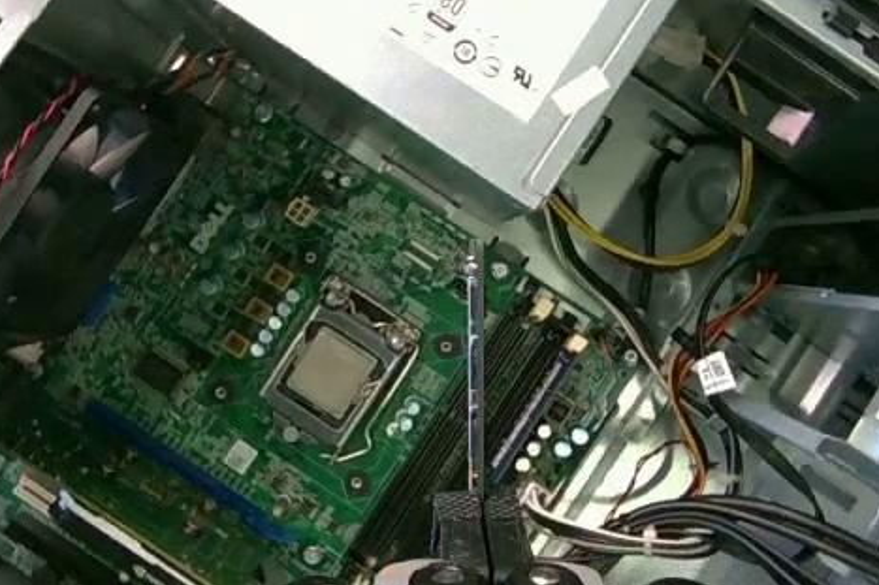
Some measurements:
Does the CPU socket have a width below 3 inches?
yes
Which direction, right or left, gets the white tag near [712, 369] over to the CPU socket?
left
